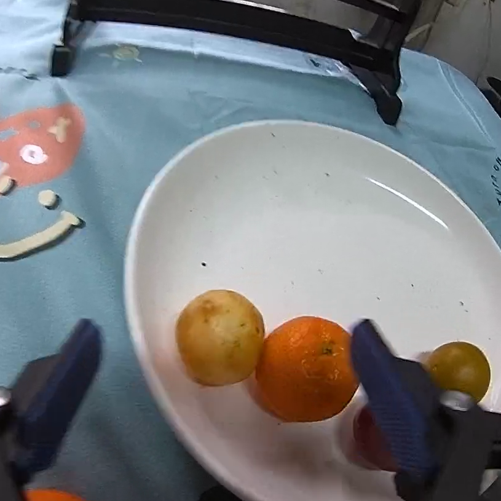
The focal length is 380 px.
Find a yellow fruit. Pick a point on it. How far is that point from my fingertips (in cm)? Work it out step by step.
Where the fingertips would meet: pixel (223, 319), depth ≈ 13.1 cm
Yellow fruit: pixel (218, 329), depth ≈ 14.3 cm
Ahead = object depth - fingertip depth = 14.3 - 13.1 = 1.2 cm
Right of the fingertips ≈ -0.2 cm
Down from the fingertips ≈ 0.7 cm
Total distance = √(ahead² + right² + down²) = √(1.2² + (-0.2)² + 0.7²) = 1.4 cm
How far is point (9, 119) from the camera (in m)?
0.235
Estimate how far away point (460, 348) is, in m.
0.158
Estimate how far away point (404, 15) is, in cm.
33.9
